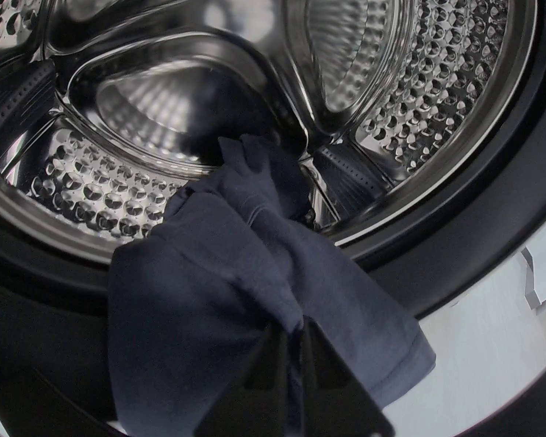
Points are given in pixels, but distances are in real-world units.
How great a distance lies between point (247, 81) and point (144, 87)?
13.6cm

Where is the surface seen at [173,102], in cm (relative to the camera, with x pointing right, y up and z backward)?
(-14.0, 15.8, -22.4)

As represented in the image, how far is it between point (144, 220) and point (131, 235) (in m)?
0.026

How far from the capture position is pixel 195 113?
24.6 cm

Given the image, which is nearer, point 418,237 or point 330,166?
point 418,237

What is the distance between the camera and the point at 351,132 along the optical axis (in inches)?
12.24

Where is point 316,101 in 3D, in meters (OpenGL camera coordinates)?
(0.063, 0.179, -0.259)

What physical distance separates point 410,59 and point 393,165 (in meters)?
0.178

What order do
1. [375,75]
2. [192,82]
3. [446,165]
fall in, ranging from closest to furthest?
1. [446,165]
2. [192,82]
3. [375,75]

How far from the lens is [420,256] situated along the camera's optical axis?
0.374 ft

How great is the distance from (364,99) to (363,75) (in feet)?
0.145

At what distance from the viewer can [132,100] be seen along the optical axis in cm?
19.6

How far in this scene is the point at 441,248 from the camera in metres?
0.106

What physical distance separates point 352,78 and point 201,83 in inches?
9.64

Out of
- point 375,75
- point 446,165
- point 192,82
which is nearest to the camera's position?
point 446,165

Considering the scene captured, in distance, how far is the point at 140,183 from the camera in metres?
0.235

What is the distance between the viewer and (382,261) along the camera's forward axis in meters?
0.126

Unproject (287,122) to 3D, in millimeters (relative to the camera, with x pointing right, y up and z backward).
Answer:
(21, 152, -281)

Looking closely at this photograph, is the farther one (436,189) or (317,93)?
(317,93)

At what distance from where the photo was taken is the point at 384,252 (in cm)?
12.5

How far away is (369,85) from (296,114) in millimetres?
156

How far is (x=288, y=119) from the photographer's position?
0.275 meters

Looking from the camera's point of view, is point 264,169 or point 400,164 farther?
point 400,164
